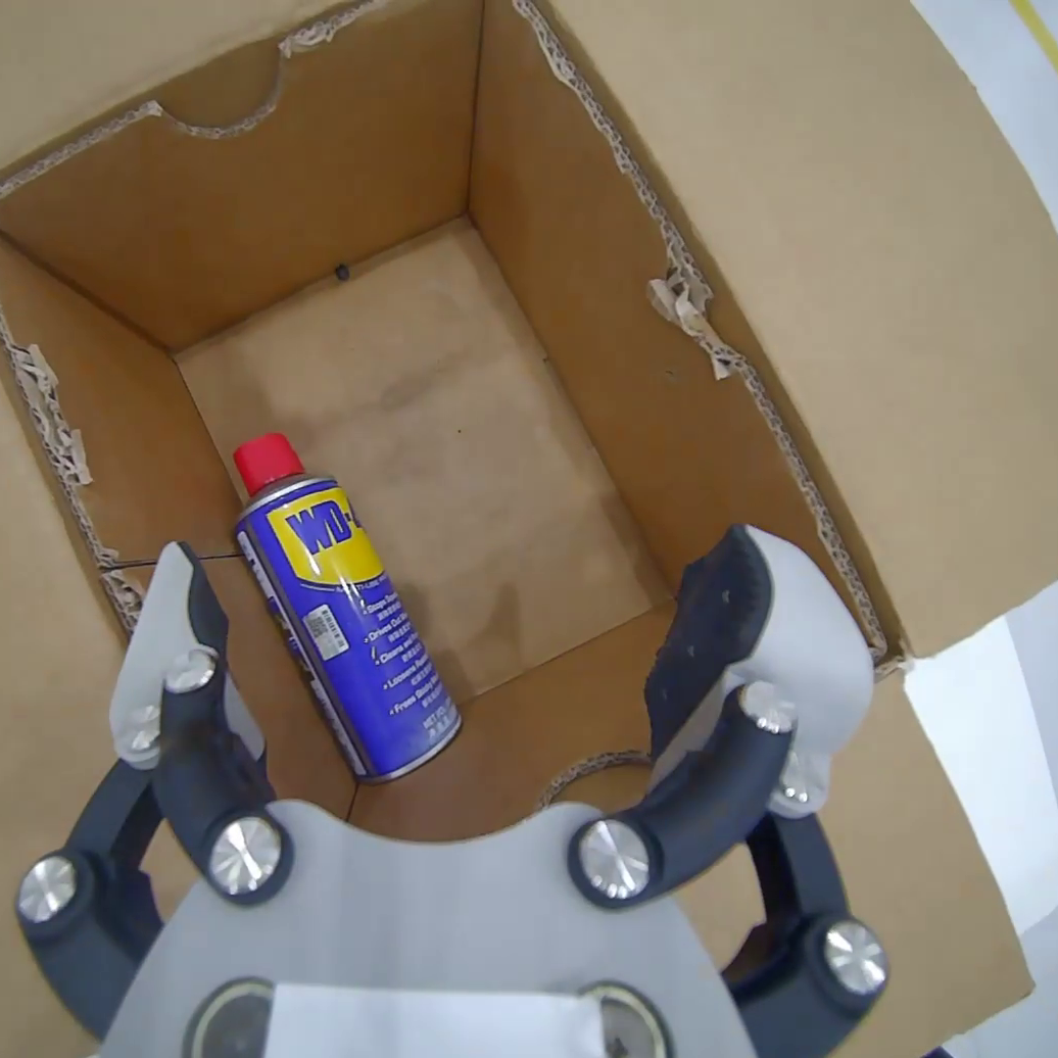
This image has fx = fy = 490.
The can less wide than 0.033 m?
No.
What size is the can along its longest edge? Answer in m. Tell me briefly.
Tip to tip, the can measures about 0.195 m.
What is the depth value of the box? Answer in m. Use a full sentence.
The photo places the box at a depth of 0.236 m.
